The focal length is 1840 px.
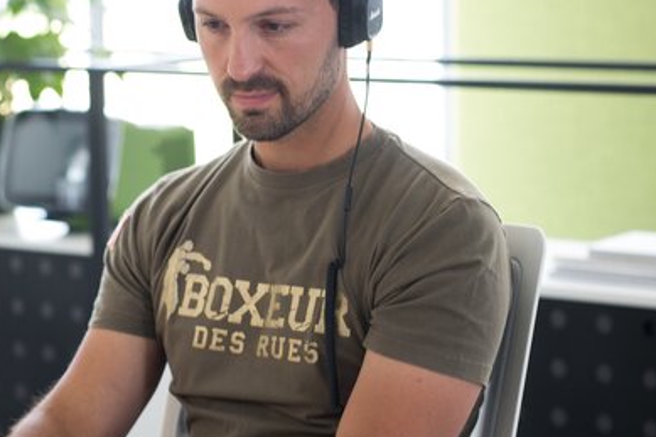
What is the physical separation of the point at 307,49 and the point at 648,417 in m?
1.13

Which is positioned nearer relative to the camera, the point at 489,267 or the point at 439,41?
the point at 489,267

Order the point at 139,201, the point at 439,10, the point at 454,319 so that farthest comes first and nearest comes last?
the point at 439,10 → the point at 139,201 → the point at 454,319

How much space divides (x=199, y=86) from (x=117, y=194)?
12.5 ft

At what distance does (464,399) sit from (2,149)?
2.00 metres

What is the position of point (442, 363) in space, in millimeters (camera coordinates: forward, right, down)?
(1647, 102, 130)

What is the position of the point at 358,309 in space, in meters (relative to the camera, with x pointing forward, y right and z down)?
(1.74, 0.03, 0.09)

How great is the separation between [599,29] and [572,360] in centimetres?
259

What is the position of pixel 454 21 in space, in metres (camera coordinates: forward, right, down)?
(5.47, 0.38, -0.59)

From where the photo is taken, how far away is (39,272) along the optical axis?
3.25 metres

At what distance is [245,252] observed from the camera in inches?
71.8

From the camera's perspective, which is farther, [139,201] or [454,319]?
[139,201]

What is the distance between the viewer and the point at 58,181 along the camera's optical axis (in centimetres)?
329

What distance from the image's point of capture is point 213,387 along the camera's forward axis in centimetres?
180

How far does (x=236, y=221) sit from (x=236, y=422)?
20 cm

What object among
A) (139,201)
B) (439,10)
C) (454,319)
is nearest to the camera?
(454,319)

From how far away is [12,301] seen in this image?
3.29 meters

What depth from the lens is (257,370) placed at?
178 cm

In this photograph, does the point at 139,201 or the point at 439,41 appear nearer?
the point at 139,201

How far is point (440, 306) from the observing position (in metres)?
1.67

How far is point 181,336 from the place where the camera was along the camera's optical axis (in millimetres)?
1830

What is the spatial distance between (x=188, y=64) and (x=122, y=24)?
9.52ft

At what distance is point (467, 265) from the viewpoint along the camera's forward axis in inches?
66.6
